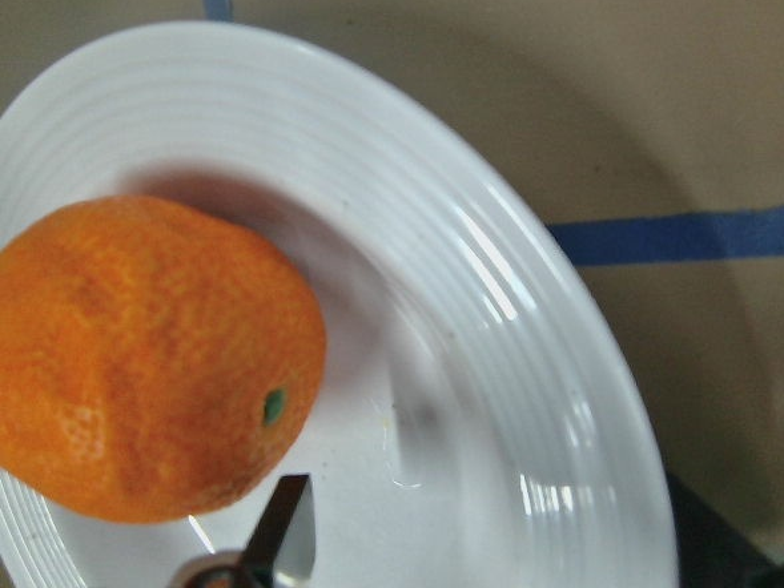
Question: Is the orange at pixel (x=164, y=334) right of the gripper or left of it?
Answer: left

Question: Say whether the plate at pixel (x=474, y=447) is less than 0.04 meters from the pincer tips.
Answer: yes

